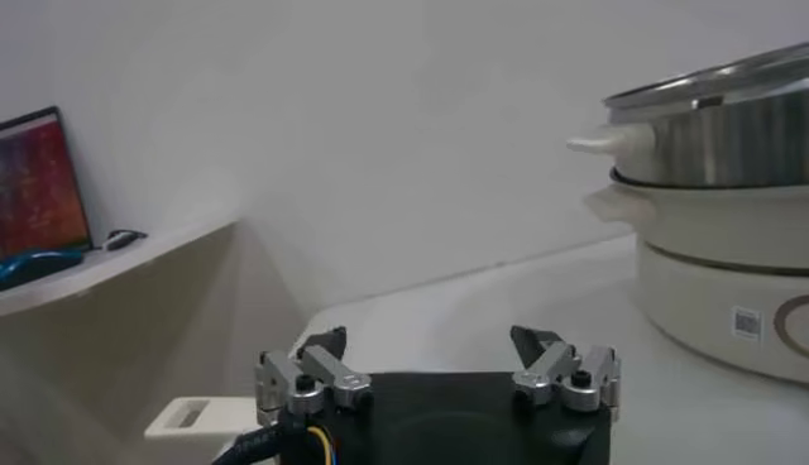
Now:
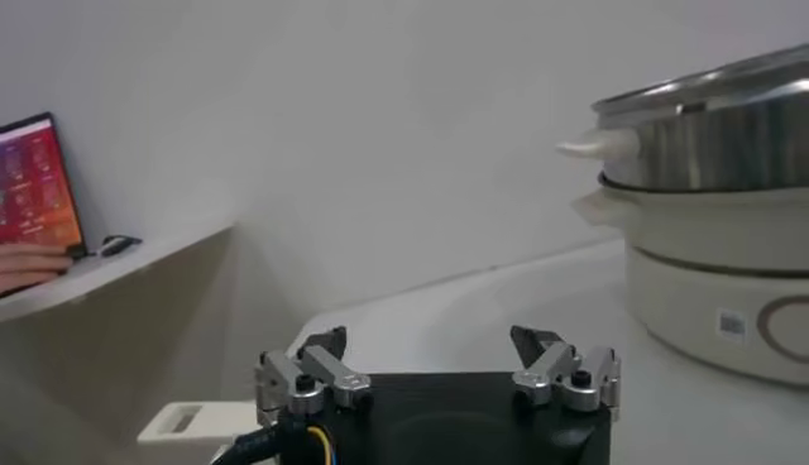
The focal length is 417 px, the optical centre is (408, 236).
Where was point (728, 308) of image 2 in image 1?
[744, 307]
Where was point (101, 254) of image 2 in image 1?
[107, 248]
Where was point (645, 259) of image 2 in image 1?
[657, 256]
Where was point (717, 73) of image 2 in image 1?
[733, 68]
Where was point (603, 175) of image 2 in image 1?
[615, 170]
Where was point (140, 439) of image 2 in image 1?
[148, 434]
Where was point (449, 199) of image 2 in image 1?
[455, 195]
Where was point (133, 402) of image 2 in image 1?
[138, 396]
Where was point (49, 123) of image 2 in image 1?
[55, 117]
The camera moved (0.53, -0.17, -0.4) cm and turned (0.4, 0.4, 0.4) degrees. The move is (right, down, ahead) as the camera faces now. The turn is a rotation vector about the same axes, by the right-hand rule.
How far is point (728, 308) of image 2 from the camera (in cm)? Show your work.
Match in image 1: (744, 307)
Lens distortion: small
Without the rotation = (744, 307) rotated by (-0.4, -0.4, -0.4) degrees = (740, 307)
Shift in x = 740 - 728 = 12 px
Pixels from centre = 740 - 408 = 332 px
Depth = (focal length · move right - pixels from centre · move ahead) / shift = (417 · 0.53 - 332 · (-0.4)) / 12 = (221.01 - (-132.8)) / 12 = 353.81 / 12 = 29.5 cm
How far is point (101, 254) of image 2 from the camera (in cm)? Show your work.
Match in image 1: (107, 248)
Lens distortion: small
Without the rotation = (107, 248) rotated by (-0.4, -0.4, -0.4) degrees = (103, 253)
Shift in x = 103 - 101 = 2 px, too small to triangulate
Depth by eye ≈ 61.9 cm
